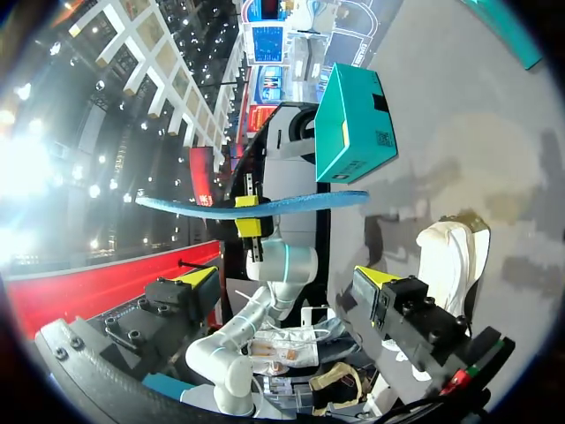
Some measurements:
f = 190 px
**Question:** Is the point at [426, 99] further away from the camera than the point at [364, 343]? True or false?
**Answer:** False.

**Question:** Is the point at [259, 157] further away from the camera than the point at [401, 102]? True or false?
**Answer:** True.

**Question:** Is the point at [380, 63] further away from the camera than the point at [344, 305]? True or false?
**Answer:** False.

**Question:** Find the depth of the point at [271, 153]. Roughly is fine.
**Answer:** 279 cm.

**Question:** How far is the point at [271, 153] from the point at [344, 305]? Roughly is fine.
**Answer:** 247 cm.

